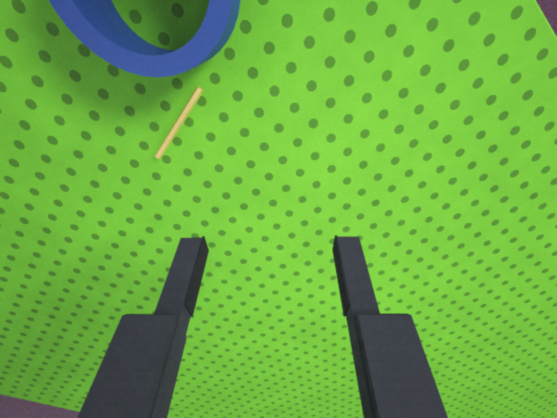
Operator: What's the left-right separation from the fingertips to the driver bit?
a: right 7.6 cm
b: left 7.6 cm
Robot: b
Operator: Distance the end effector must still advance to draw level with the point at (x=33, y=311)?
a: 6.0 cm
b: 13.1 cm
Robot: a
Operator: Estimate how far the point at (x=430, y=358) sits to the left or right of the gripper tips.
a: left 25.4 cm
b: right 25.4 cm
Robot: b
Operator: How far do the fingertips need to slide left or right to match up with the point at (x=356, y=186)?
a: left 8.0 cm
b: right 8.0 cm
Robot: b
Operator: Looking at the image, does the point at (x=33, y=311) sit to the right of the end effector?
a: Yes
b: No
Robot: b
